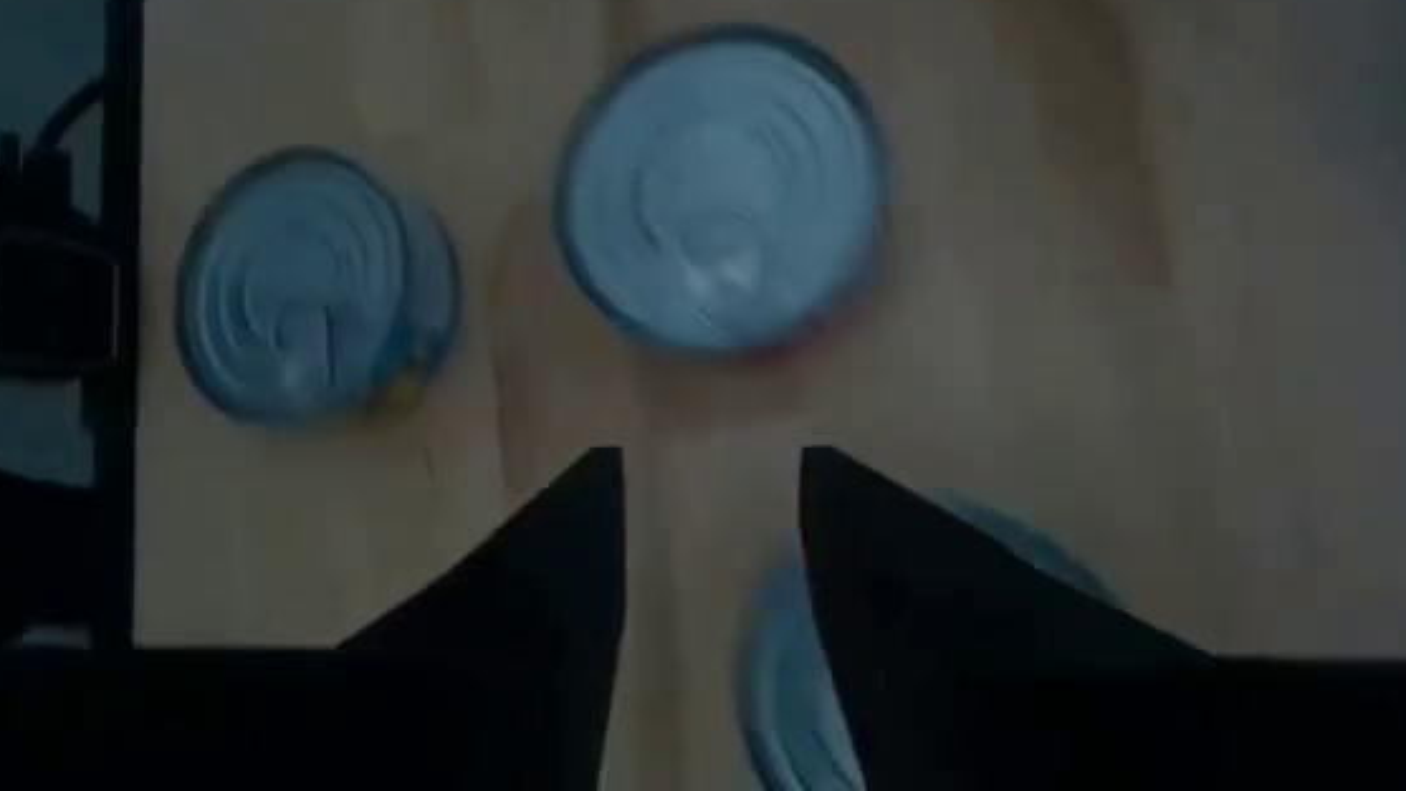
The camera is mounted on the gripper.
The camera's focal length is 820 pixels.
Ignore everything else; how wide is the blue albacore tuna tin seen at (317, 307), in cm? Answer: 9.0 cm.
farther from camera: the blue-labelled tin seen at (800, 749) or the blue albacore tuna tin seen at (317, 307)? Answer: The blue albacore tuna tin.
